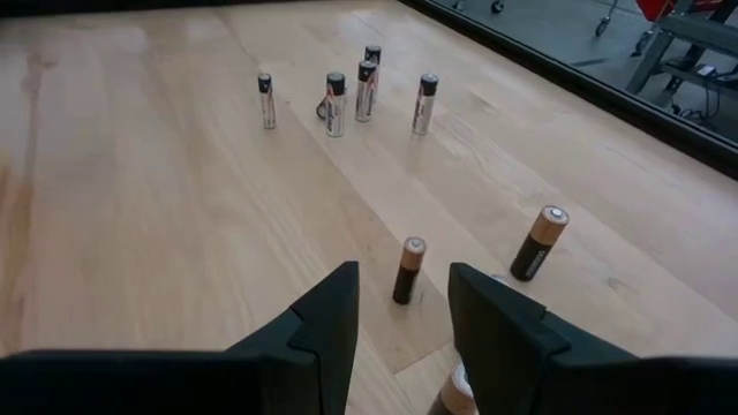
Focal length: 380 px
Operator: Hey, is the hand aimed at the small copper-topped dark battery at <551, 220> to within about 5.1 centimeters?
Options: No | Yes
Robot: No
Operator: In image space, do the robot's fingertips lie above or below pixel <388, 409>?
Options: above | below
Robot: above
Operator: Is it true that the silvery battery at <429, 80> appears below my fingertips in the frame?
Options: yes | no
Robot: no
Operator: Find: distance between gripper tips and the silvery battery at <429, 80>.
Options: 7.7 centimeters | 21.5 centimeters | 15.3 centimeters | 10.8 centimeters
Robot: 21.5 centimeters
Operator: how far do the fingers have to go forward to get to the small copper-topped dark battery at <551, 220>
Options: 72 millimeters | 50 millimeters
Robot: 72 millimeters
